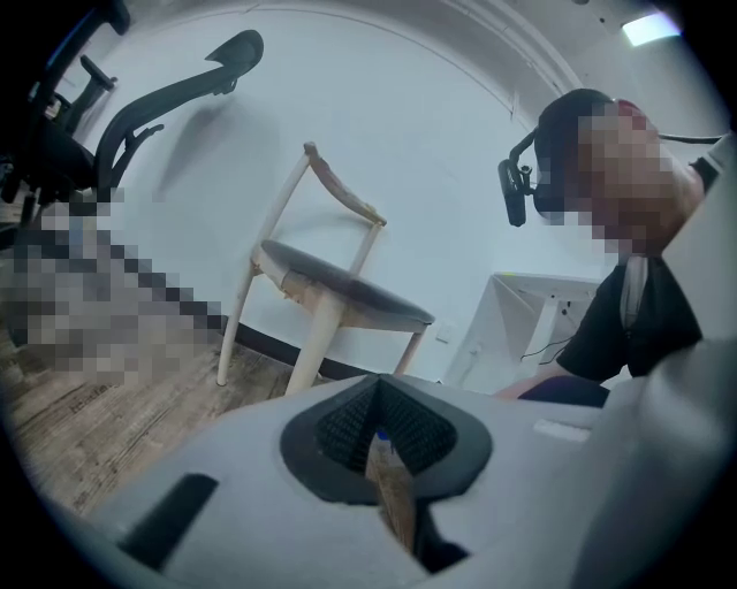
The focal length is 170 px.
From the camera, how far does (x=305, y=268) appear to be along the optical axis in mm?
185

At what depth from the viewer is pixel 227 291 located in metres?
0.56

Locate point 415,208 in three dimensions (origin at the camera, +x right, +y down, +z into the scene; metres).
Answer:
(0.182, -0.359, 0.684)

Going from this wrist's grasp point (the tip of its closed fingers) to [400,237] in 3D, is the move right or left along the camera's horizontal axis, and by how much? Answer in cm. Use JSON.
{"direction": "right", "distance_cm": 10.6}

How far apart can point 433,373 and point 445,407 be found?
0.86 m

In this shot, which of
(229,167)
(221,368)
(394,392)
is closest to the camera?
(394,392)

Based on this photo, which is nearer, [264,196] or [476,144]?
[264,196]

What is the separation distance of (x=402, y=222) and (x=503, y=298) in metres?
0.69

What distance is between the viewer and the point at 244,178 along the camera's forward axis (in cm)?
51.9

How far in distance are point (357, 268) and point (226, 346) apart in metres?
0.49

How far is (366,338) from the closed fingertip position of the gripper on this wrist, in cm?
60.8

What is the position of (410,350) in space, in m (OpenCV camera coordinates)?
(0.111, 0.166, 0.482)

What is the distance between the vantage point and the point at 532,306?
0.78 m

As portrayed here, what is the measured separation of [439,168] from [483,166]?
0.33 meters

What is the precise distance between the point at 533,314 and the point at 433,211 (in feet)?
3.03

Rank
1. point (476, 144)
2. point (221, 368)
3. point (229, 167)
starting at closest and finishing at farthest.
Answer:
1. point (221, 368)
2. point (229, 167)
3. point (476, 144)

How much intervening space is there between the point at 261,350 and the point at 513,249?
4.529ft

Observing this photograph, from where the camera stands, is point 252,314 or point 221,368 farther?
point 252,314

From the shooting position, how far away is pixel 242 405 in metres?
0.35

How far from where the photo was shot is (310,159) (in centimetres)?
34.9

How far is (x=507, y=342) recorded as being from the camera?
881 mm

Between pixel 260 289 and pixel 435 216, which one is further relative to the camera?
pixel 435 216

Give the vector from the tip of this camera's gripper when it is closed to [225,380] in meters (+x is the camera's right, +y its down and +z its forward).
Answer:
(-0.420, 0.192, 0.260)

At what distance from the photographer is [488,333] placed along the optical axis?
32.40 inches

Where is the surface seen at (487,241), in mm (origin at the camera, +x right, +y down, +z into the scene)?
(602, -272, 790)

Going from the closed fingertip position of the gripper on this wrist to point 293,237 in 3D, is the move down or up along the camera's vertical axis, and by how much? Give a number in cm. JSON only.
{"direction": "up", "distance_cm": 26.0}

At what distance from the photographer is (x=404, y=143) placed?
0.64 metres
